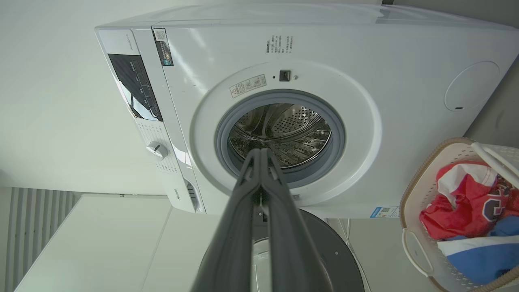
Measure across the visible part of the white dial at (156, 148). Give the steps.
True size ≈ 5.2 cm
Edges: (151, 142), (164, 157)
Size in the image = √((164 − 151)² + (157 − 142)²) = 20 px
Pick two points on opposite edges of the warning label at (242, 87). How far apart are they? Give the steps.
True size ≈ 7.9 cm
Edges: (230, 92), (265, 79)
Size in the image = √((265 − 230)² + (92 − 79)²) = 37 px
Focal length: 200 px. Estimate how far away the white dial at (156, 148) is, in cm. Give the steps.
Distance = focal length × true size ÷ size in the image = 200 × 5.2 ÷ 20 = 52.0 cm
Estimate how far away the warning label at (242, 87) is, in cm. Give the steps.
Distance = focal length × true size ÷ size in the image = 200 × 7.9 ÷ 37 = 42.7 cm
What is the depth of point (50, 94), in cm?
102.6
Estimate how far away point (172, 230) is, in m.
1.27
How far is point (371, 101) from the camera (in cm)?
42.1
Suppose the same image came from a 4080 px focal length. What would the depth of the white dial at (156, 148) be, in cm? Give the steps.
Distance = focal length × true size ÷ size in the image = 4080 × 5.2 ÷ 20 = 1060.8 cm
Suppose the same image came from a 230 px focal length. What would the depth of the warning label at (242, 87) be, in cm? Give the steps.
Distance = focal length × true size ÷ size in the image = 230 × 7.9 ÷ 37 = 49.1 cm
